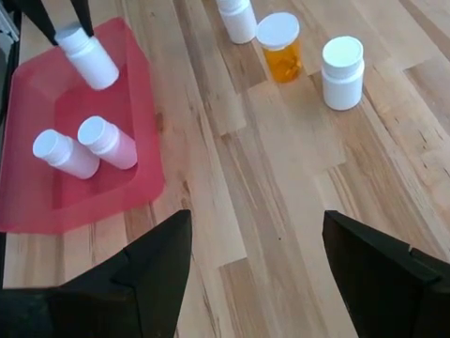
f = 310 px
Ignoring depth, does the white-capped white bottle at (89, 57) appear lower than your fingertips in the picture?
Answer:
No.
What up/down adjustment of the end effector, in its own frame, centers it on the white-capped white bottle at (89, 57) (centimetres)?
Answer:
Up by 5 cm.
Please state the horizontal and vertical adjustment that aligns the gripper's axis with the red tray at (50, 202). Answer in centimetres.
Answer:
Left by 26 cm / down by 13 cm.
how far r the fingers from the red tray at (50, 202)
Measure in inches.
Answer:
About 15 in.
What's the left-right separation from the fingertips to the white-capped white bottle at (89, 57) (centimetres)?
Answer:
Left by 17 cm.
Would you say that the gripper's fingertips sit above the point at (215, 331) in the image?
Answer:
Yes.
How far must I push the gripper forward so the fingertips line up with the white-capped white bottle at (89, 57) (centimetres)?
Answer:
About 27 cm.
